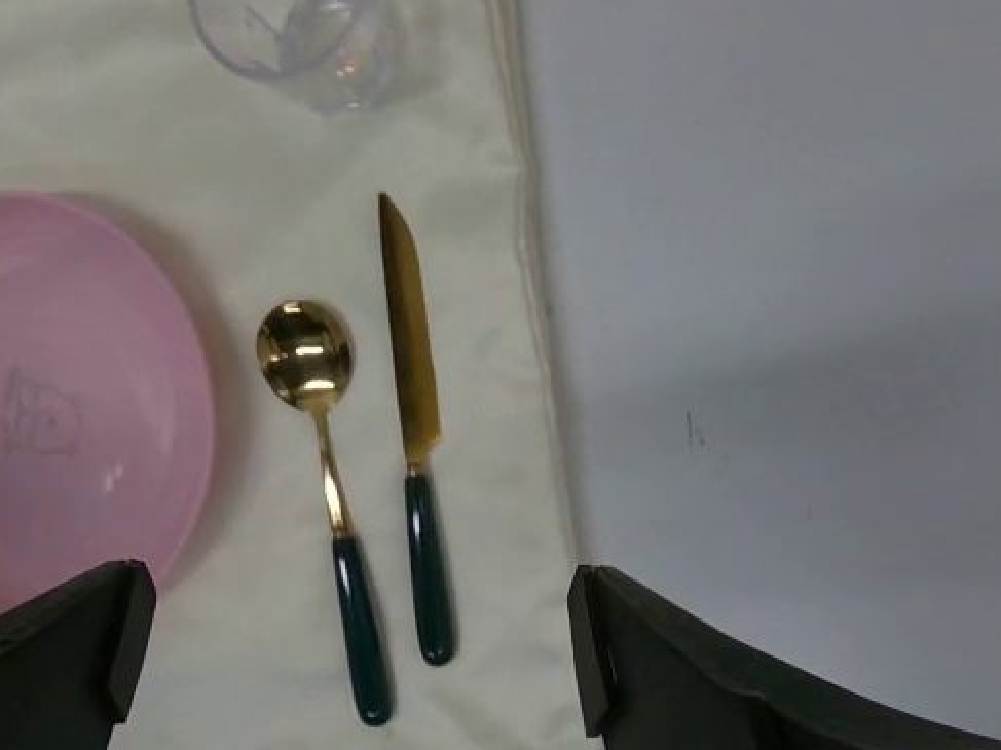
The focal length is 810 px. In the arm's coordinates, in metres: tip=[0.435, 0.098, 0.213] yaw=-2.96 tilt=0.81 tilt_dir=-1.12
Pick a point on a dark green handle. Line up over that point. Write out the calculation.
Dark green handle: at (366, 666)
Going straight down, the gripper lands at: (503, 485)
Offset right in the picture ≈ -0.056 m
Offset up in the picture ≈ -0.080 m
Picture right, in the arm's axes = (cos(yaw), sin(yaw)) = (cos(-2.96), sin(-2.96)) = (-0.984, -0.181)
Picture up, in the arm's axes = (-sin(yaw), cos(yaw)) = (0.181, -0.984)
Move = offset right × picture right + offset up × picture up = -0.056 × (-0.984, -0.181) + (-0.080) × (0.181, -0.984) = (0.041, 0.089) m
New position = tip + move = (0.435, 0.098) + (0.041, 0.089) = (0.476, 0.187) m
Length of the move = √(0.041² + 0.089²) = 0.098 m
Already lined up (within 0.02 m)? 0.098 ≥ 0.02, so no
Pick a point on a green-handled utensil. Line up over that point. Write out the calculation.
Green-handled utensil: at (408, 321)
Going straight down, the gripper lands at: (503, 485)
Offset right in the picture ≈ -0.040 m
Offset up in the picture ≈ 0.066 m
Picture right, in the arm's axes = (cos(yaw), sin(yaw)) = (cos(-2.96), sin(-2.96)) = (-0.984, -0.181)
Picture up, in the arm's axes = (-sin(yaw), cos(yaw)) = (0.181, -0.984)
Move = offset right × picture right + offset up × picture up = -0.040 × (-0.984, -0.181) + 0.066 × (0.181, -0.984) = (0.051, -0.058) m
New position = tip + move = (0.435, 0.098) + (0.051, -0.058) = (0.486, 0.040) m
Length of the move = √(0.051² + (-0.058)²) = 0.077 m
Already lined up (within 0.02 m)? 0.077 ≥ 0.02, so no
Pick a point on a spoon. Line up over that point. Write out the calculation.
Spoon: at (303, 348)
Going straight down, the gripper lands at: (503, 485)
Offset right in the picture ≈ -0.083 m
Offset up in the picture ≈ 0.056 m
Picture right, in the arm's axes = (cos(yaw), sin(yaw)) = (cos(-2.96), sin(-2.96)) = (-0.984, -0.181)
Picture up, in the arm's axes = (-sin(yaw), cos(yaw)) = (0.181, -0.984)
Move = offset right × picture right + offset up × picture up = -0.083 × (-0.984, -0.181) + 0.056 × (0.181, -0.984) = (0.092, -0.040) m
New position = tip + move = (0.435, 0.098) + (0.092, -0.040) = (0.527, 0.058) m
Length of the move = √(0.092² + (-0.040)²) = 0.100 m
Already lined up (within 0.02 m)? 0.100 ≥ 0.02, so no
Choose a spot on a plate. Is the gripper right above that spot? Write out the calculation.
Plate: at (29, 405)
Going straight down, the gripper lands at: (503, 485)
Offset right in the picture ≈ -0.225 m
Offset up in the picture ≈ 0.032 m
Picture right, in the arm's axes = (cos(yaw), sin(yaw)) = (cos(-2.96), sin(-2.96)) = (-0.984, -0.181)
Picture up, in the arm's axes = (-sin(yaw), cos(yaw)) = (0.181, -0.984)
Move = offset right × picture right + offset up × picture up = -0.225 × (-0.984, -0.181) + 0.032 × (0.181, -0.984) = (0.227, 0.009) m
New position = tip + move = (0.435, 0.098) + (0.227, 0.009) = (0.662, 0.107) m
Length of the move = √(0.227² + 0.009²) = 0.227 m
Lined up (within 0.02 m)? 0.227 ≥ 0.02, so no
